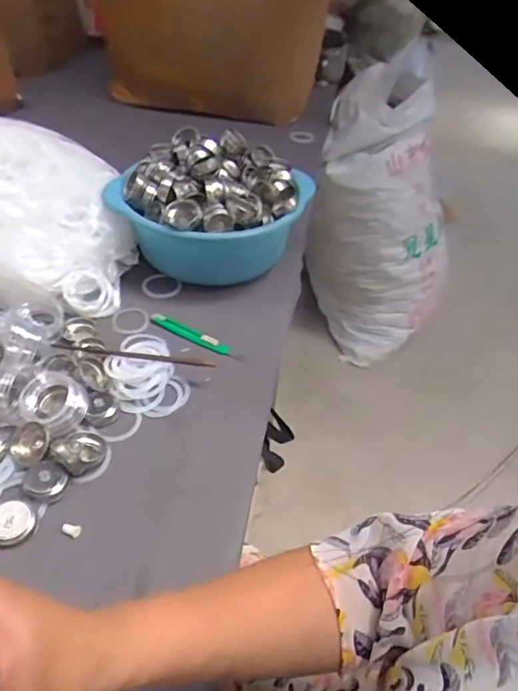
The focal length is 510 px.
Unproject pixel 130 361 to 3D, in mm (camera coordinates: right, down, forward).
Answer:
(-159, 19, 631)

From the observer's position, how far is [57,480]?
51.3 centimetres

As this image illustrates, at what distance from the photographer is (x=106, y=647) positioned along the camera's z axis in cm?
25.0

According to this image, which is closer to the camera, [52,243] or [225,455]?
[225,455]

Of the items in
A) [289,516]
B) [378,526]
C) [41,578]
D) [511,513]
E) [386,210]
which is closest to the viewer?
[511,513]

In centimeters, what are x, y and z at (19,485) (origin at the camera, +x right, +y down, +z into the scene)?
(-24.6, 14.4, 52.6)

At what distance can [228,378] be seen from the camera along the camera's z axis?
25.18 inches

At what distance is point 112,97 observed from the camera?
1.280 metres

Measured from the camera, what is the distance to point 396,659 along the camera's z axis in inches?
13.07

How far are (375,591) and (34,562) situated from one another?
33.0 cm

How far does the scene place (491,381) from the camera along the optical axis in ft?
5.561

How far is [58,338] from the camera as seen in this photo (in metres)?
0.672

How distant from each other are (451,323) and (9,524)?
5.125 ft

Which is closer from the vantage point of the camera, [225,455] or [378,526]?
[378,526]

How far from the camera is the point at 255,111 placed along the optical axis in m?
2.451

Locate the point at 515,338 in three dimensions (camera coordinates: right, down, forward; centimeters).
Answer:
(87.1, -2.4, 173.9)

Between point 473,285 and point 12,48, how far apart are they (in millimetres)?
1510

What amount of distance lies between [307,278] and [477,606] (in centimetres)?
141.8

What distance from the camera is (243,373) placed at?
647 mm

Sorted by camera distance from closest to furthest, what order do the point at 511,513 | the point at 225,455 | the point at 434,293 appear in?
the point at 511,513 → the point at 225,455 → the point at 434,293

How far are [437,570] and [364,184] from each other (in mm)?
1204

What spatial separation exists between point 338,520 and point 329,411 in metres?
0.354

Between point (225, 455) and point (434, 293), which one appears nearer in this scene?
point (225, 455)
